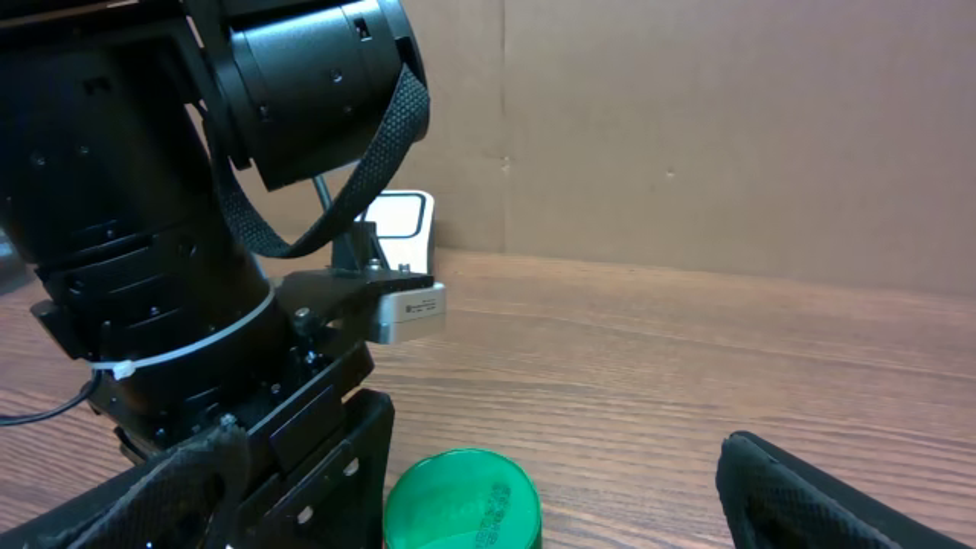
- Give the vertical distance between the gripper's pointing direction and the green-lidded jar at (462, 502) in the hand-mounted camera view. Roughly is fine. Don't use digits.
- one hundred three millimetres down
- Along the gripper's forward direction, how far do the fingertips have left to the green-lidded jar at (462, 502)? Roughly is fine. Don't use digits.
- seventy-six millimetres
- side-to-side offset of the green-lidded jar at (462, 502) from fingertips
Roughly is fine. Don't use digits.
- nine millimetres to the left
